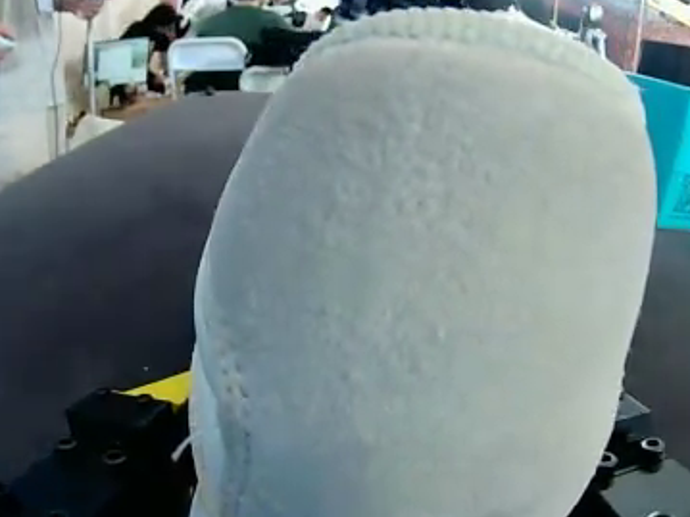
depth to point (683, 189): 11.3 in
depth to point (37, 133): 30.0 in
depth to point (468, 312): 1.8 in
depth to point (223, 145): 16.8 in
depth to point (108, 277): 7.8 in
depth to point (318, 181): 1.9 in
